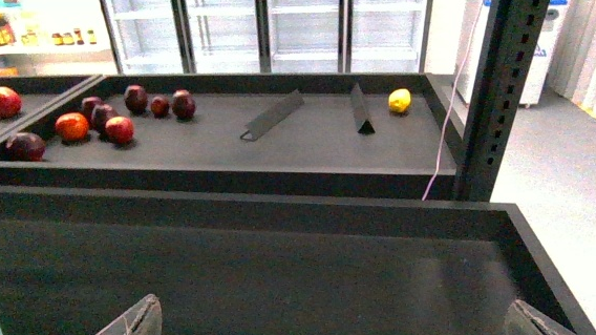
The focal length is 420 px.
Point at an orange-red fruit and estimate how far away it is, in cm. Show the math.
Pixel: (2, 101)
Edge pixels: (3, 87), (3, 118)
Size in the image = 118 - 87 = 31 px
True size: about 10.1 cm
Distance from the camera = focal length * true size / size in the image = 420 * 10.1 / 31 = 136.8 cm
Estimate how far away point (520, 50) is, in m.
0.62
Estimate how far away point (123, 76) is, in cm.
155.3
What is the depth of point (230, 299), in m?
0.68
